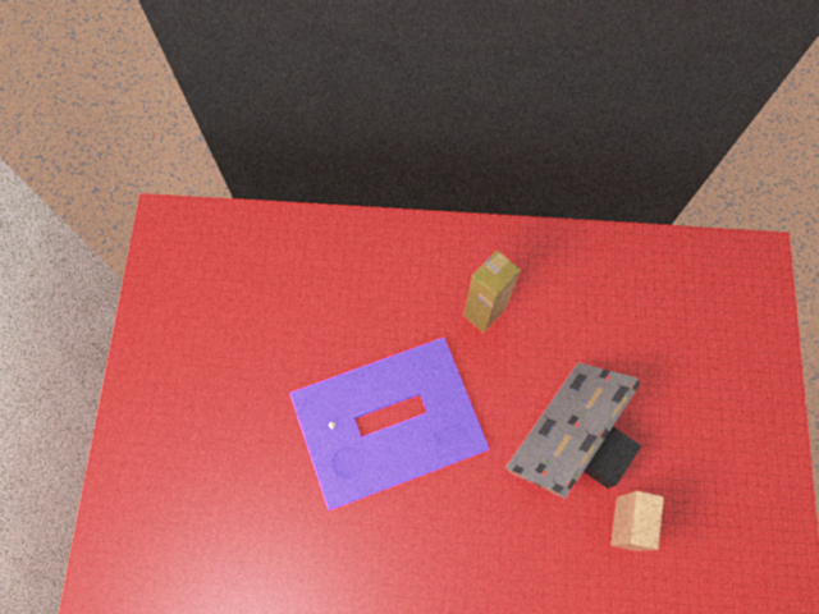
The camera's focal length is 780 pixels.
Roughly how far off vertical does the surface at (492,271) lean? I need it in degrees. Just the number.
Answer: 90
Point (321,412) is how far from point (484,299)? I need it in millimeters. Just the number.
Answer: 236
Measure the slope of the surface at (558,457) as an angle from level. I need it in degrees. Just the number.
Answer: 50
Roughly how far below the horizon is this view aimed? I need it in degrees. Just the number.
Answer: 72
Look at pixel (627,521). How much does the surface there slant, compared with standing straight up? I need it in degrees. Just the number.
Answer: 1
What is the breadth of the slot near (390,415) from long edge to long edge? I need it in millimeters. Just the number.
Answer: 25
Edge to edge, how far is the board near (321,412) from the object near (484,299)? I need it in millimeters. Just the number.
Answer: 40
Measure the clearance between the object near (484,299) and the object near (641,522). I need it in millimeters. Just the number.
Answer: 248
